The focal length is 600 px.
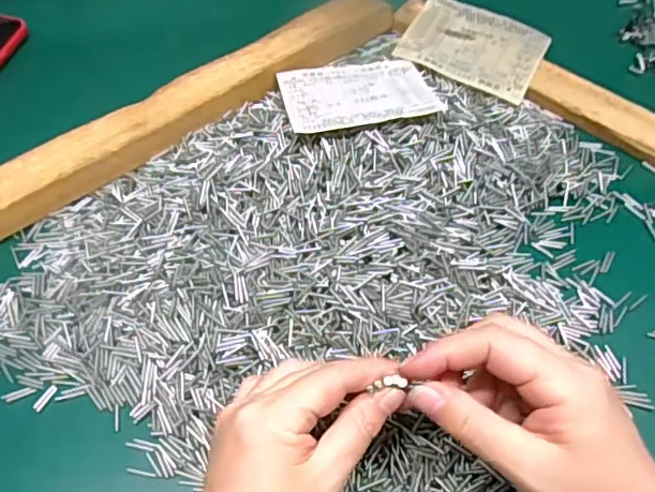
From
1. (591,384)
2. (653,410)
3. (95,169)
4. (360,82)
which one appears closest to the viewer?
(591,384)

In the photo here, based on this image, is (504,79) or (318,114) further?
(504,79)

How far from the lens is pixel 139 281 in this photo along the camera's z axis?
0.384 m

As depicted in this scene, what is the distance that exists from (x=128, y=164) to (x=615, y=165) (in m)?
0.357

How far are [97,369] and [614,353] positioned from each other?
315 millimetres

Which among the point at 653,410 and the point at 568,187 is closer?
the point at 653,410

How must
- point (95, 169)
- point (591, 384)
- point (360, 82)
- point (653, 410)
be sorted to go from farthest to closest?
point (360, 82) → point (95, 169) → point (653, 410) → point (591, 384)

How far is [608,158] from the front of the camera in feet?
1.515

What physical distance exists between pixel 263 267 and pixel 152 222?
8.5cm

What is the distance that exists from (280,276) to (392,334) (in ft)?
0.267

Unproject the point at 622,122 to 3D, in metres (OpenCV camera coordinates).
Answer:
(0.220, -0.091, 0.468)

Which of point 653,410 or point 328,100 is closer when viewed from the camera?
point 653,410

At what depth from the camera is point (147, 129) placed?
439 millimetres

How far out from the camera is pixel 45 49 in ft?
1.820

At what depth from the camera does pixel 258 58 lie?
1.586ft

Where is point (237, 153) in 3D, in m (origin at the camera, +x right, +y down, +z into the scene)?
(-0.065, -0.065, 0.438)

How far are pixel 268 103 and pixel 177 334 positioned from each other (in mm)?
208

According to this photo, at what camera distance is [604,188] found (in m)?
0.445

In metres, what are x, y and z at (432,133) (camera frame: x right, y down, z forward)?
(0.075, -0.079, 0.442)

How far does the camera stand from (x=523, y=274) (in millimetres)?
398

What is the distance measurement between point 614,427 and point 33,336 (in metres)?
0.326

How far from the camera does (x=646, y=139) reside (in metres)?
0.459

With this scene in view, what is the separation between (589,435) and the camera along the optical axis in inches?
9.48
